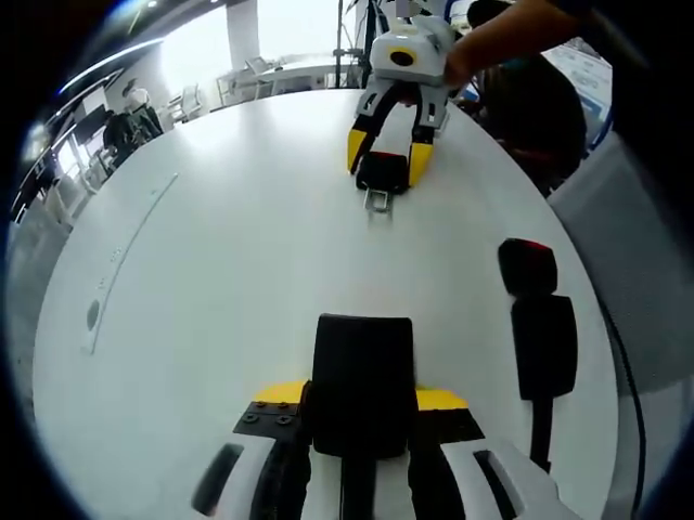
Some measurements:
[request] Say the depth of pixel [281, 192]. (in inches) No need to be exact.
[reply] 9
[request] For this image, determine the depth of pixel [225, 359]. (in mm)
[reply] 132
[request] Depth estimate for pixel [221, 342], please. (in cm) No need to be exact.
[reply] 14
